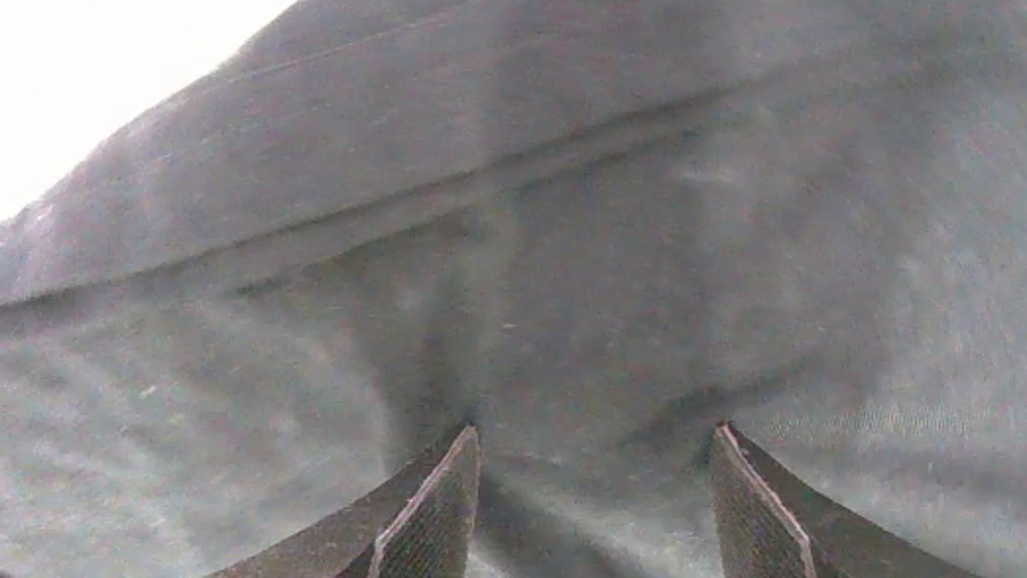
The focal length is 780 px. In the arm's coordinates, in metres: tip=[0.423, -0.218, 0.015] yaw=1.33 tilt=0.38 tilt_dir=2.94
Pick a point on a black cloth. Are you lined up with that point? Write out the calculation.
Black cloth: pixel (848, 168)
Going straight down, the gripper lands at: (590, 448)
Offset right in the image ≈ 0.041 m
Offset up in the image ≈ 0.055 m
Image right, in the arm's axes = (cos(yaw), sin(yaw)) = (cos(1.33), sin(1.33)) = (0.238, 0.971)
Image up, in the arm's axes = (-sin(yaw), cos(yaw)) = (-0.971, 0.238)
Move = offset right · image right + offset up · image up = 0.041 · (0.238, 0.971) + 0.055 · (-0.971, 0.238) = (-0.044, 0.053) m
Goal = tip + move = (0.423, -0.218) + (-0.044, 0.053) = (0.379, -0.165) m
Length of the move = √((-0.044)² + 0.053²) = 0.069 m
Lined up (within 0.02 m)? 0.069 ≥ 0.02, so no
